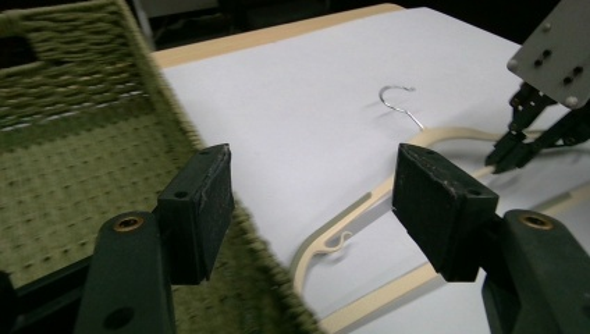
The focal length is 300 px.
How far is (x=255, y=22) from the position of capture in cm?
102.6

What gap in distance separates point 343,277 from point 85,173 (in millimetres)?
262

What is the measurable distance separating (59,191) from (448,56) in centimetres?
58.1

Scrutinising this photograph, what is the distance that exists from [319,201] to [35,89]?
318 mm

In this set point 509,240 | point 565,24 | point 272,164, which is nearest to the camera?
point 509,240

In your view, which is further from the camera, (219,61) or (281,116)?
(219,61)

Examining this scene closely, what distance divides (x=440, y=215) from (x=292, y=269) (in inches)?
7.02

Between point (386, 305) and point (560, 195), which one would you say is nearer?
point (386, 305)

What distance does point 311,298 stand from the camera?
22.7 cm

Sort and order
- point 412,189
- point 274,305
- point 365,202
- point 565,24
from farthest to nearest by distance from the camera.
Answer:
point 365,202
point 565,24
point 274,305
point 412,189

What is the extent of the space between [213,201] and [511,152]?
0.996ft

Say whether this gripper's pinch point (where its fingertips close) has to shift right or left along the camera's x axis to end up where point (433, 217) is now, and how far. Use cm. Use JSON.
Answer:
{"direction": "right", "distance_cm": 2.9}

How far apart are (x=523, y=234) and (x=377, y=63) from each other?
1.530 feet

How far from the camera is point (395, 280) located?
9.44 inches

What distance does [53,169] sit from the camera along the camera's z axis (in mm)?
295

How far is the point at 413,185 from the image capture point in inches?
3.70

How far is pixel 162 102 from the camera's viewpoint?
239mm

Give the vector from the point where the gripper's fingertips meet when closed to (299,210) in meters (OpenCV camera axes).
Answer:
(-0.005, 0.033, 0.167)

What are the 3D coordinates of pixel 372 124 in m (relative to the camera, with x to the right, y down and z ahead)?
(0.096, -0.053, 0.376)

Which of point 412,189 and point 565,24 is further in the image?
point 565,24

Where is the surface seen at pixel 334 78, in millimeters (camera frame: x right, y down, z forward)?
(58, -131, 446)

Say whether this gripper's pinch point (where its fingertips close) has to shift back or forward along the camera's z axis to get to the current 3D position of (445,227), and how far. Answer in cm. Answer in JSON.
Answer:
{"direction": "back", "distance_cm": 3.5}

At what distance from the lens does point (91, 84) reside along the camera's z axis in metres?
0.34

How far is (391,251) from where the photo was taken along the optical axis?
0.845 ft

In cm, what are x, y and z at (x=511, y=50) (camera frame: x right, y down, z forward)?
(39.9, -21.5, 55.2)

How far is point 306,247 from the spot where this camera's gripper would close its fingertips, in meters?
0.15

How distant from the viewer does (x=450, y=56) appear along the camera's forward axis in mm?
518
